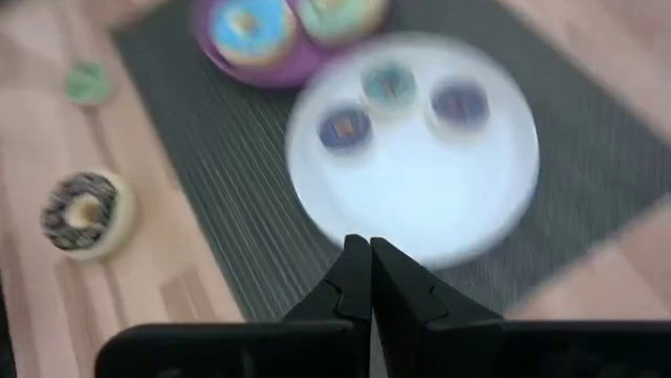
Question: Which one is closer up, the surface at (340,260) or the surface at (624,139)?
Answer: Should be the surface at (340,260).

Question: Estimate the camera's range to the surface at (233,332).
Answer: The surface at (233,332) sits about 1.4 inches away.

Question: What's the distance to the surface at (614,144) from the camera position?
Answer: I'd estimate 10.7 inches.

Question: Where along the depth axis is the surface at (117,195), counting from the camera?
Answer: It's roughly 11.9 inches from the lens.

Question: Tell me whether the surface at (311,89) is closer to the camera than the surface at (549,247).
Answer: no

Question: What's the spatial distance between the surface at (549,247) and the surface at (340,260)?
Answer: Roughly 9.3 inches.

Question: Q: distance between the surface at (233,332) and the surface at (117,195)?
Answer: Somewhere around 12.8 inches.

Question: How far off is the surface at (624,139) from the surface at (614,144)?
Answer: Around 0.3 inches, point to point.

